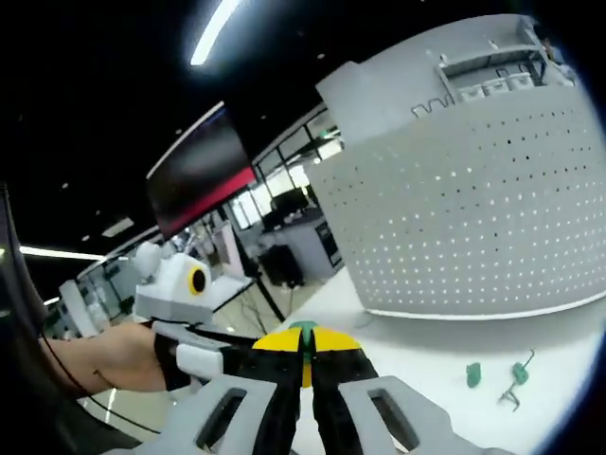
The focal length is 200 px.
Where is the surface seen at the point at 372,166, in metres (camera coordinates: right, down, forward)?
(0.107, -0.111, 0.302)

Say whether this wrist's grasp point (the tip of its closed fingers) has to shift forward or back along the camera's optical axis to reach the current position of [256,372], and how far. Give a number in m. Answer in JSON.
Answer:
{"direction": "back", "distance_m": 0.068}

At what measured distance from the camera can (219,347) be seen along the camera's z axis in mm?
114

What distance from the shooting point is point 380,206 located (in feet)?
1.073

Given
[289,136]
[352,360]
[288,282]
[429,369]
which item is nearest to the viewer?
[352,360]

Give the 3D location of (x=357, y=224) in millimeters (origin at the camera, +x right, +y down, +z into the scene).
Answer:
(97, -20, 377)

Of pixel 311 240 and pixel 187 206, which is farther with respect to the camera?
pixel 311 240

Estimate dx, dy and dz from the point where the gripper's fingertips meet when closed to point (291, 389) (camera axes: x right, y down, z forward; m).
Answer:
(-0.017, -0.003, -0.074)

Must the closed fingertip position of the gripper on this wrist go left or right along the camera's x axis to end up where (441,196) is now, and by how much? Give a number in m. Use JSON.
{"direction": "right", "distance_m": 0.188}

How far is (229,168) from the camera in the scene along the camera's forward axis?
62.2 centimetres

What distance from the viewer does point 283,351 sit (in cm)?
7.7

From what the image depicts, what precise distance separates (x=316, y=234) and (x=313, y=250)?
0.244 metres

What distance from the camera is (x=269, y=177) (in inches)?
202.35

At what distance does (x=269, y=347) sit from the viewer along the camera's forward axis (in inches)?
3.14

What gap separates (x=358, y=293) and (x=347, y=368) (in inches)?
16.64

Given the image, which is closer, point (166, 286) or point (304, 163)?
point (166, 286)

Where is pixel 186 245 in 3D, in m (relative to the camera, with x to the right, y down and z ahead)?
(-2.950, 0.257, 4.277)

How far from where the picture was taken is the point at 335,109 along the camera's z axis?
8.294 ft

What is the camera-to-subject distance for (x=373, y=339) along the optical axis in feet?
1.224

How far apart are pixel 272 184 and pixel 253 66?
3.477 meters

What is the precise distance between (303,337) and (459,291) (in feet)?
1.093

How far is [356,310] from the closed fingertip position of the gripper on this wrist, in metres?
0.416

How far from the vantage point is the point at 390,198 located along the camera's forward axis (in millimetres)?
307

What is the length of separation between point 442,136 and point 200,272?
33.6 cm

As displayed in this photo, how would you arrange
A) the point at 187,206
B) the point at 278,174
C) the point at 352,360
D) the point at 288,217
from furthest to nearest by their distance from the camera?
the point at 278,174 > the point at 288,217 > the point at 187,206 > the point at 352,360

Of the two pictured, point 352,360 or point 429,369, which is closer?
point 352,360

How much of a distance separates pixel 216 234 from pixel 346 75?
2.811 meters
